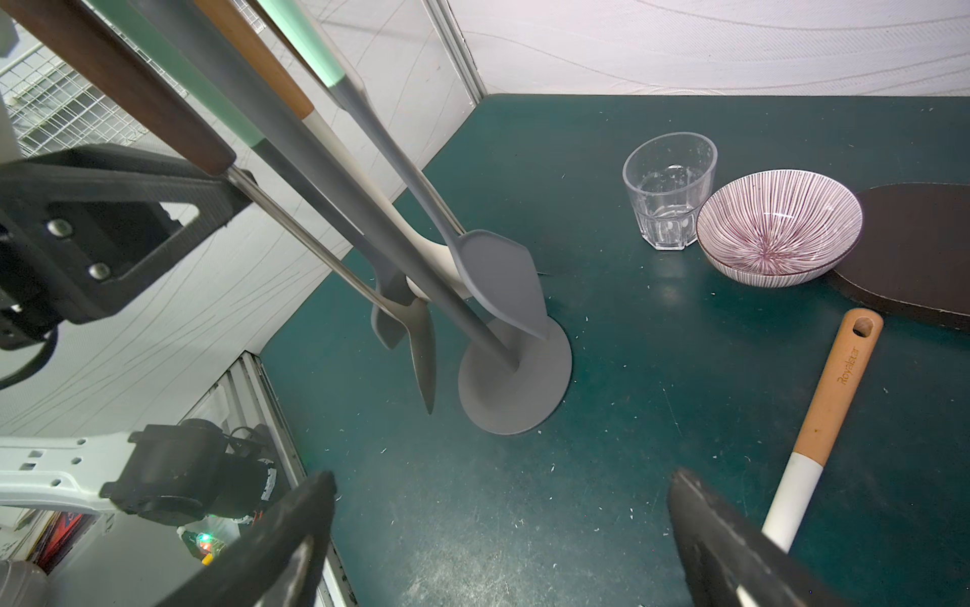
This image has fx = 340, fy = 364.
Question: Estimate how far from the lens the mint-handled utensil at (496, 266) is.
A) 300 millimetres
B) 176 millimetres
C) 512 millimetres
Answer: A)

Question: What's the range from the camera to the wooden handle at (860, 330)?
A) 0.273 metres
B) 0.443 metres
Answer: A)

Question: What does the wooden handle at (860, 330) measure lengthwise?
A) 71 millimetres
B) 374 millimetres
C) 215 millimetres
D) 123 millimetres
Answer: D)

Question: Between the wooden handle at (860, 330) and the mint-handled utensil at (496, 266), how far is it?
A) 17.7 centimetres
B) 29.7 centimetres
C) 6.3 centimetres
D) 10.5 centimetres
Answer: B)

